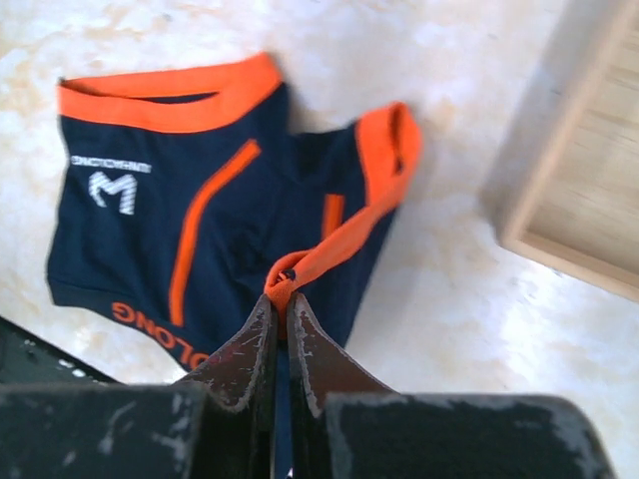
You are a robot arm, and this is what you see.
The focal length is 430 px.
how much farther the surface at (113, 365) is than the surface at (388, 305): 8.5 cm.
how much farther the surface at (527, 117) is than the surface at (370, 430): 20.1 cm.
estimated depth of the surface at (236, 112): 26.8 cm.
the surface at (163, 115) depth from viewpoint: 29.0 cm.
measured depth of the surface at (131, 215): 31.7 cm.
